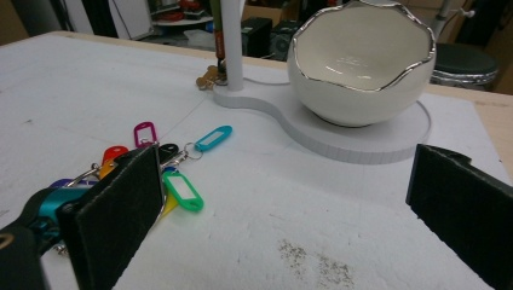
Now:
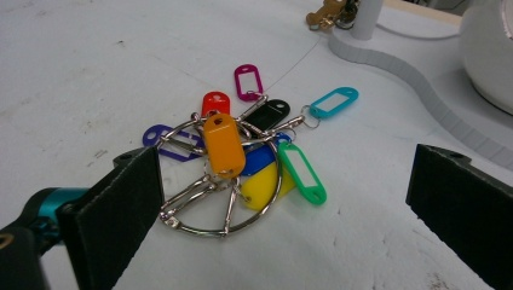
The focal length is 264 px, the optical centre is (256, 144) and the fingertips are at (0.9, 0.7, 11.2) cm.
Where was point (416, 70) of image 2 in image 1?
[273, 106]
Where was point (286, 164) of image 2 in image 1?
[168, 187]
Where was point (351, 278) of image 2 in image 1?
[221, 258]
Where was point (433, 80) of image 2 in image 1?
[285, 110]
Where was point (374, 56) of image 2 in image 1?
[245, 101]
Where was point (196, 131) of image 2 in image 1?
[94, 176]
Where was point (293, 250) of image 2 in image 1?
[175, 249]
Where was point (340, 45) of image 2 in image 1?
[219, 97]
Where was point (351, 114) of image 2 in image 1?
[228, 144]
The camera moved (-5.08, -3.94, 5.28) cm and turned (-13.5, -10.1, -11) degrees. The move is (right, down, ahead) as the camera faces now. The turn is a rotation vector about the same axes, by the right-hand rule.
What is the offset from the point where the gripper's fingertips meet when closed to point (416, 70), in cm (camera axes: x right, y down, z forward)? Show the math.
Same point in image 1: (273, 106)
Lens distortion: small
Corrected for the turn = (273, 106) rotated by (13.5, 10.1, 11) degrees = (337, 46)
Shift in x = 337 - 416 = -79 px
Pixels from centre = 337 - 256 = 81 px
Depth = (focal length * move right - pixels from centre * move ahead) / shift = (264 * (-5.08) - 81 * 5.28) / (-79) = (-1341.12 - 427.68) / (-79) = -1768.8 / (-79) = 22.4 cm
Right of the camera ≈ 13.8 cm
Down from the camera ≈ -6.4 cm
Offset = (right, down, depth) - fingertips = (13.8, -6.4, 22.4) - (0.9, 0.7, 11.2) = (12.9, -7.1, 11.2) cm
Would the fingertips close on that exact spot? no
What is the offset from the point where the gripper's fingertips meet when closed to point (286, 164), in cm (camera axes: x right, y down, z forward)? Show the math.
Same point in image 1: (168, 187)
Lens distortion: small
Corrected for the turn = (168, 187) rotated by (13.5, 10.1, 11) degrees = (217, 112)
Shift in x = 217 - 286 = -69 px
Pixels from centre = 217 - 256 = -39 px
Depth = (focal length * move right - pixels from centre * move ahead) / shift = (264 * (-5.08) - (-39) * 5.28) / (-69) = (-1341.12 - (-205.92)) / (-69) = -1135.2 / (-69) = 16.5 cm
Right of the camera = (x - centre x) * depth / focal length = (286 - 256) * 16.5 / 264 = 1.9 cm
Down from the camera = (y - centre y) * depth / focal length = (164 - 144) * 16.5 / 264 = 1.2 cm
Offset = (right, down, depth) - fingertips = (1.9, 1.2, 16.5) - (0.9, 0.7, 11.2) = (1.0, 0.5, 5.3) cm
Would the fingertips close on that exact spot? no
